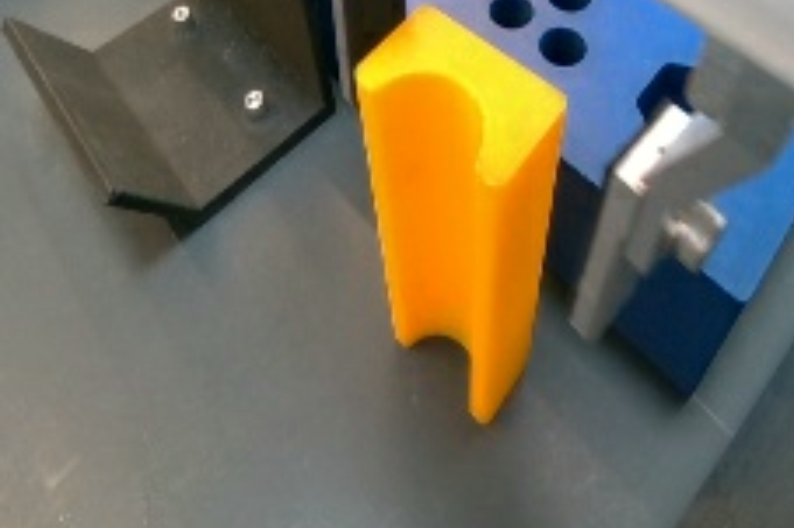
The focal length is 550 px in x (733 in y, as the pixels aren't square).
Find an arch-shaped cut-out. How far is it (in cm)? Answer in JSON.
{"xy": [463, 138], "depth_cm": 14.7}
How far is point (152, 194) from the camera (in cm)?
22.6
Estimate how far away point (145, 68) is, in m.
0.287
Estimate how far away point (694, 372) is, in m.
0.195
